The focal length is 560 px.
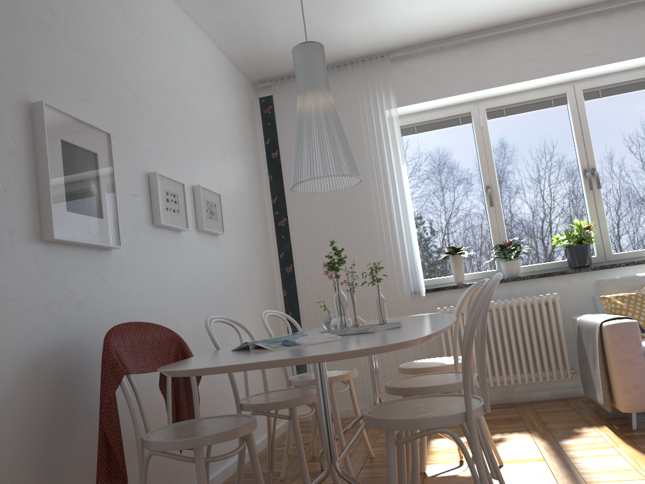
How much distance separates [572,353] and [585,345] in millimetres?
638

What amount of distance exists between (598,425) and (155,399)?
8.26ft

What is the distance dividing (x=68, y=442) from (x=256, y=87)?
142 inches

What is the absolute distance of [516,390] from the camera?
167 inches

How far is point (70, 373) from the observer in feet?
6.79

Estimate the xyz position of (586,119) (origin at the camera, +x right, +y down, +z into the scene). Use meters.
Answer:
(2.11, -1.06, 4.48)

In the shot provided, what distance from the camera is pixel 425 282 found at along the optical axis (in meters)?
4.67

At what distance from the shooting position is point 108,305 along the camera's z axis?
7.75 feet

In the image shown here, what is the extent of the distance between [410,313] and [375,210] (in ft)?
2.85

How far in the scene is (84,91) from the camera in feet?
7.95

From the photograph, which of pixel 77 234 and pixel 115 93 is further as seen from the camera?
pixel 115 93

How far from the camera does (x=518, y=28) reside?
4373 mm

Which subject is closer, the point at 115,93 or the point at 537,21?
the point at 115,93

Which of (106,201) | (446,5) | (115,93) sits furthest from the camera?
(446,5)

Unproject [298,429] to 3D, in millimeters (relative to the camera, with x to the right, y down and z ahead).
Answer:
(-103, 752, 2365)

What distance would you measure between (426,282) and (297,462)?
1.95m

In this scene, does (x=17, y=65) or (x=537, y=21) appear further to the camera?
(x=537, y=21)

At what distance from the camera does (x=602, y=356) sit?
3.21 metres

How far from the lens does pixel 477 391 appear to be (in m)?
4.31

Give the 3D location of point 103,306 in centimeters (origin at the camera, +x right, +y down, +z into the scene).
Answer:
(-91, 23, 233)

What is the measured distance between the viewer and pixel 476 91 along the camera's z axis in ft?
14.7

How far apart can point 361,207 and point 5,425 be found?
3210 millimetres

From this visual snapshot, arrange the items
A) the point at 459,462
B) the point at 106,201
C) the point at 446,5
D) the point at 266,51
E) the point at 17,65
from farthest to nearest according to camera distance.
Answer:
the point at 266,51, the point at 446,5, the point at 459,462, the point at 106,201, the point at 17,65
